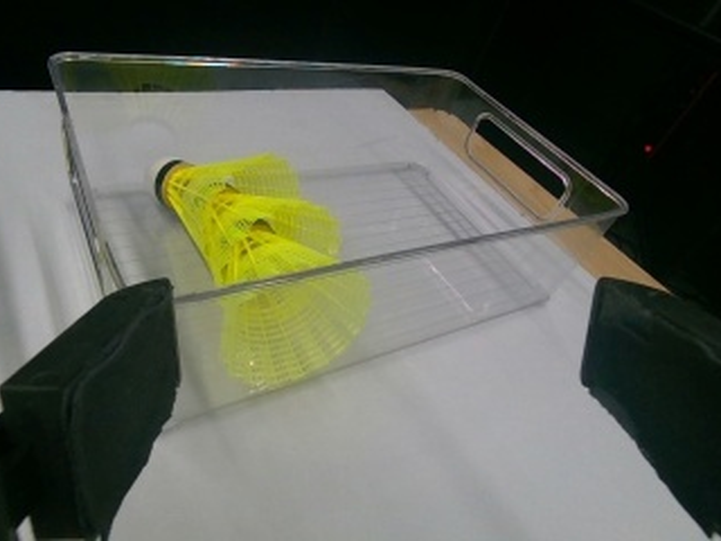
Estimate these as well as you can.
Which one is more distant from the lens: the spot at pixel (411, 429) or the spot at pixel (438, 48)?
the spot at pixel (438, 48)
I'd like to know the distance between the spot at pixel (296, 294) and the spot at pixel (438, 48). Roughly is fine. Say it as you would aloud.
forty-seven inches
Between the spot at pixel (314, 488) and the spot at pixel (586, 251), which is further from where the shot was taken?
the spot at pixel (586, 251)
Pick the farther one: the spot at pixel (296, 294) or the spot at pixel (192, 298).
the spot at pixel (296, 294)
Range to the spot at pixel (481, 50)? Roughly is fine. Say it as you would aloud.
fifty-two inches
